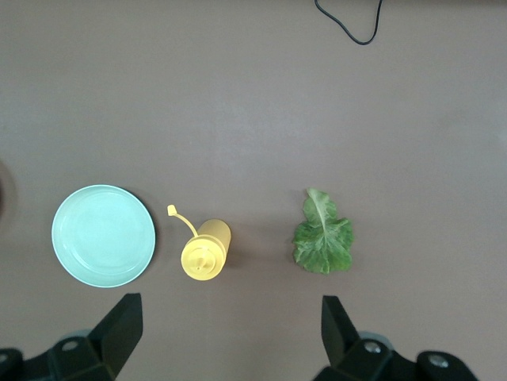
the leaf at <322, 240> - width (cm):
10.9
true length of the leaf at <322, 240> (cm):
15.5
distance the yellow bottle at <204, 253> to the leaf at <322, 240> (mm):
249
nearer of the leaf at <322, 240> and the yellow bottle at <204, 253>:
yellow bottle
